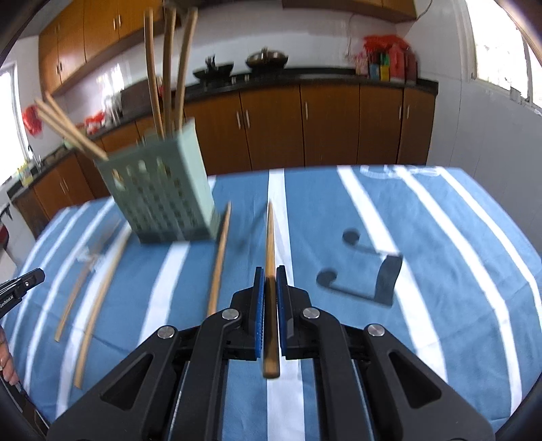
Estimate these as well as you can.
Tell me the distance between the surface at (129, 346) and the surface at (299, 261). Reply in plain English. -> About 21.0 centimetres apart.
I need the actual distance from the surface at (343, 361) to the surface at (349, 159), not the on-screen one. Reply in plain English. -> Roughly 157.5 centimetres.
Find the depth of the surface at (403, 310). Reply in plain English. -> Approximately 15.7 centimetres.
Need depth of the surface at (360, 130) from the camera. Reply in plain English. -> It's 128.2 centimetres away.
